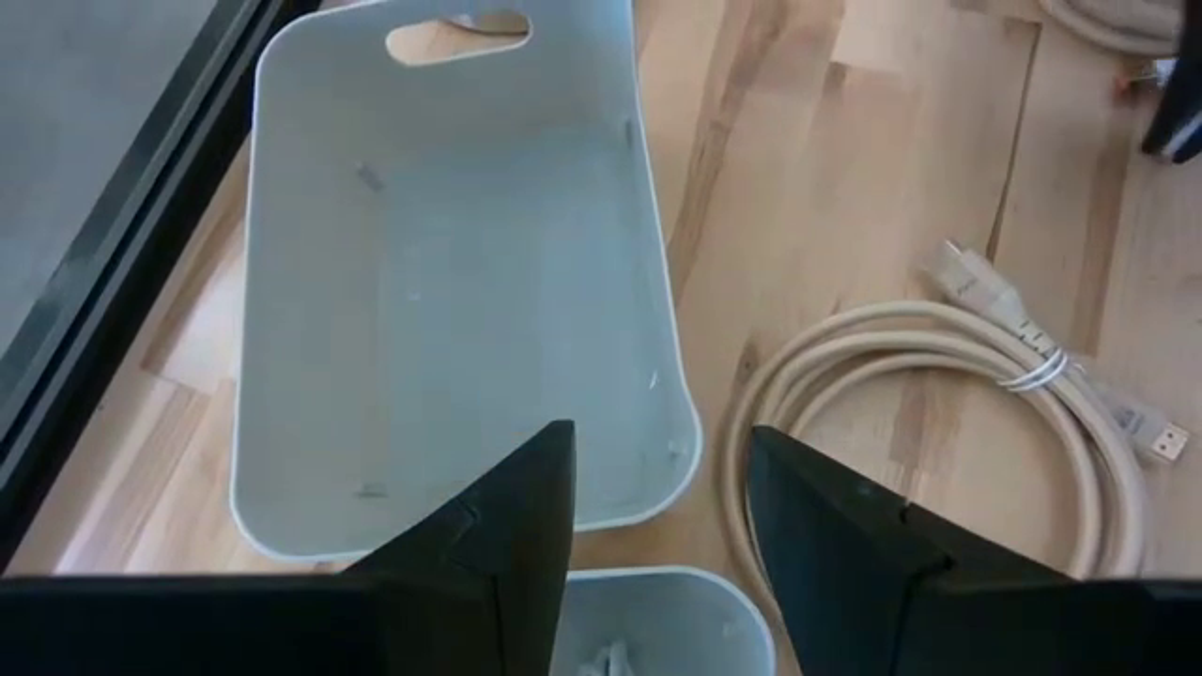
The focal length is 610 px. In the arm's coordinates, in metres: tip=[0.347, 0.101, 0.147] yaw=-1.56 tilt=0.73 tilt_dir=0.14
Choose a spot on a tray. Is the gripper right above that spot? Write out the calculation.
Tray: pixel (451, 282)
Going straight down, the gripper lands at: (673, 526)
Offset right in the picture ≈ -0.096 m
Offset up in the picture ≈ 0.107 m
Picture right, in the arm's axes = (cos(yaw), sin(yaw)) = (cos(-1.56), sin(-1.56)) = (0.011, -1.000)
Picture up, in the arm's axes = (-sin(yaw), cos(yaw)) = (1.000, 0.011)
Move = offset right × picture right + offset up × picture up = -0.096 × (0.011, -1.000) + 0.107 × (1.000, 0.011) = (0.106, 0.097) m
New position = tip + move = (0.347, 0.101) + (0.106, 0.097) = (0.453, 0.198) m
Length of the move = √(0.106² + 0.097²) = 0.144 m
Lined up (within 0.02 m)? 0.144 ≥ 0.02, so no
